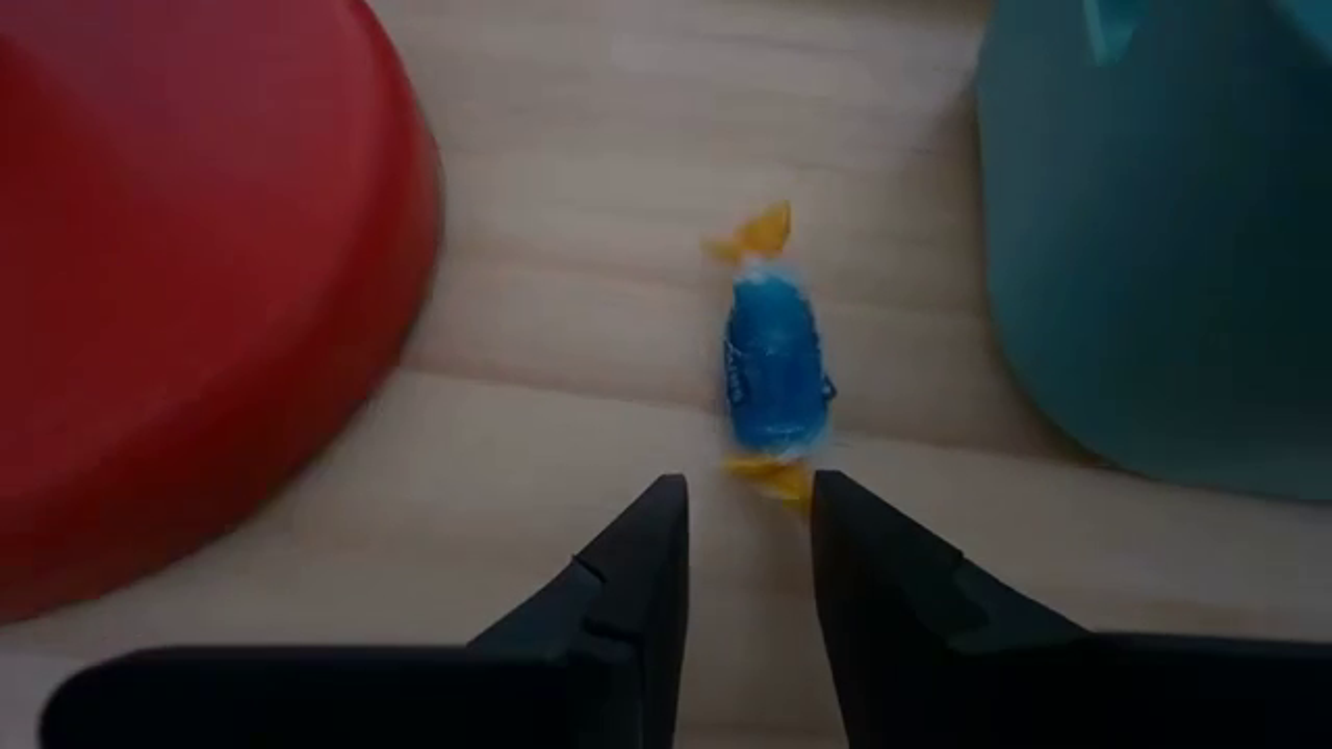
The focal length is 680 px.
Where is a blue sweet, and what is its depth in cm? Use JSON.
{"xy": [777, 379], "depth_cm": 12.2}
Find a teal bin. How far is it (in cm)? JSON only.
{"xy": [1166, 229], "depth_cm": 8.6}
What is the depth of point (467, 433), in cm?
12.5
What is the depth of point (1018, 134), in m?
0.126
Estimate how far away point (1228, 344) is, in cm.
8.5
